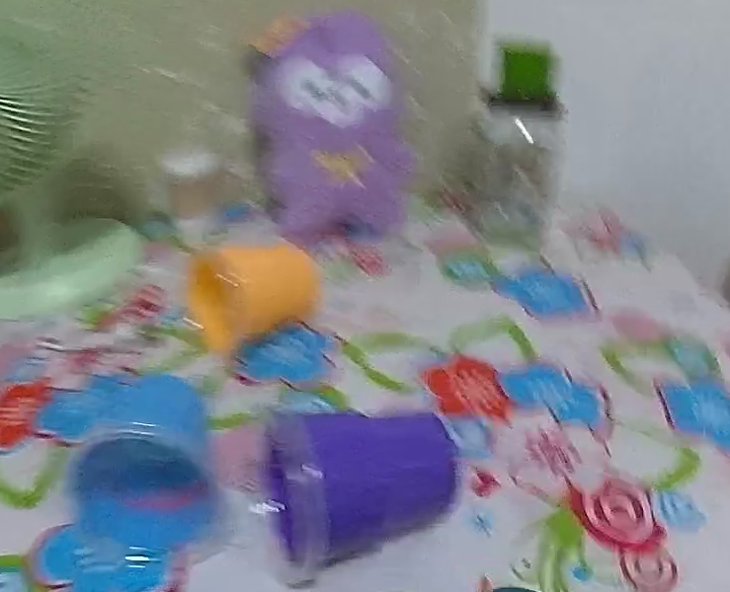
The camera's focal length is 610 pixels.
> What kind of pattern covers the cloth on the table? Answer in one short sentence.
It has a colourful pattern of flowers and curling green shapes on a white background.
> Out of the orange cup located at (250, 291) and the purple cup located at (359, 488), which is closer in?
The purple cup
> Need depth of the surface at (429, 353) from the camera.
404 mm
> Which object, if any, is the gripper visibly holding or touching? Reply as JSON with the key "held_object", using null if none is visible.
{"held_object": null}
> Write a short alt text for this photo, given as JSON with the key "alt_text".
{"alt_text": "Blurry view of colourful cups lying on a floral tablecloth, with a purple plush toy, a jar and a pale green fan behind them"}
> How much more distant from the viewpoint is the surface at (698, 348) than the blue cup located at (146, 479)?
130 mm
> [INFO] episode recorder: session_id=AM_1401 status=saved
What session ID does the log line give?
AM_1401
